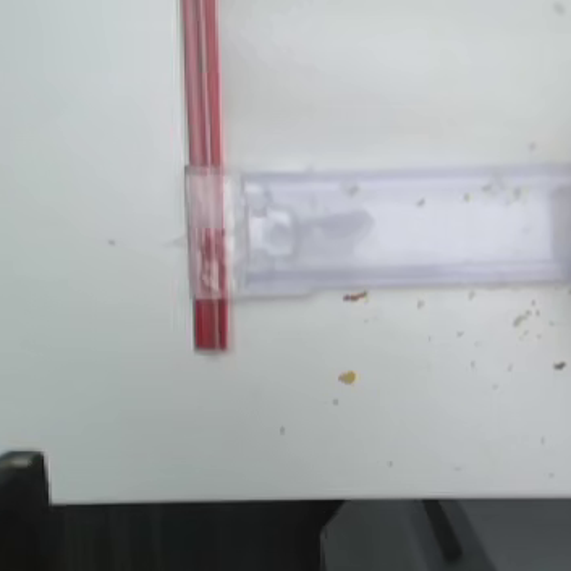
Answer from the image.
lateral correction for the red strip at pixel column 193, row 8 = left
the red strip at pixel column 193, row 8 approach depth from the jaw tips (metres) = 0.148
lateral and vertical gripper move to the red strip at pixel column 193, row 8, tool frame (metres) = left by 0.039; up by 0.070
